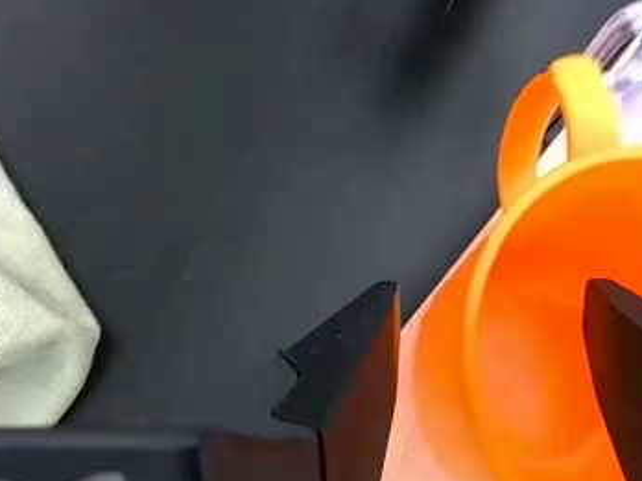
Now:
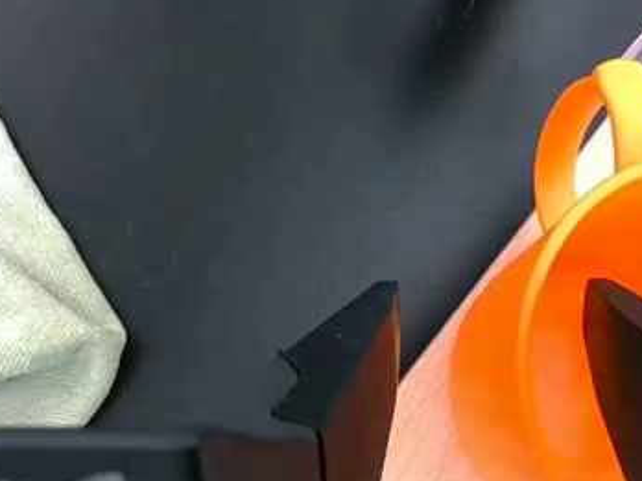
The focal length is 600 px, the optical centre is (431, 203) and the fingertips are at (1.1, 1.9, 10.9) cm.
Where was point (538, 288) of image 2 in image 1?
[485, 277]
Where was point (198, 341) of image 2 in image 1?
[173, 336]
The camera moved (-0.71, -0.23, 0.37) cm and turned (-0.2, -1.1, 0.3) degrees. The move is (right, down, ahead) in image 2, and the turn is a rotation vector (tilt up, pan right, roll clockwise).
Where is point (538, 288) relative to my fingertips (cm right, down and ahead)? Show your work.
Match in image 1: (485, 277)
Lens distortion: small
Corrected for the turn = (485, 277) rotated by (0.2, 1.1, -0.3) degrees = (497, 275)
Disparity in x = 497 - 538 = -41 px
Pixels from centre = 497 - 431 = 66 px
Depth = (focal length * move right - pixels from centre * move ahead) / disparity = (600 * (-0.71) - 66 * 0.37) / (-41) = (-426 - 24.42) / (-41) = -450.42 / (-41) = 11.0 cm
Right of the camera = (x - centre x) * depth / focal length = (538 - 431) * 11.0 / 600 = 2.0 cm
Down from the camera = (y - centre y) * depth / focal length = (288 - 203) * 11.0 / 600 = 1.6 cm
From the fingertips = (right, down, depth) - fingertips = (2.0, 1.6, 11.0) - (1.1, 1.9, 10.9) = (0.9, -0.3, 0.1) cm
Would the fingertips close on that exact spot? yes
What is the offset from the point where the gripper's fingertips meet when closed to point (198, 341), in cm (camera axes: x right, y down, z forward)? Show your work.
Match in image 1: (173, 336)
Lens distortion: small
Corrected for the turn = (173, 336) rotated by (0.2, 1.1, -0.3) degrees = (187, 334)
Disparity in x = 187 - 198 = -11 px
Pixels from centre = 187 - 431 = -244 px
Depth = (focal length * move right - pixels from centre * move ahead) / disparity = (600 * (-0.71) - (-244) * 0.37) / (-11) = (-426 - (-90.28)) / (-11) = -335.72 / (-11) = 30.5 cm
Right of the camera: about -12.0 cm
Down from the camera: about 7.1 cm
From the fingertips = (right, down, depth) - fingertips = (-12.0, 7.1, 30.5) - (1.1, 1.9, 10.9) = (-13.1, 5.2, 19.6) cm
Would the fingertips close on that exact spot? no
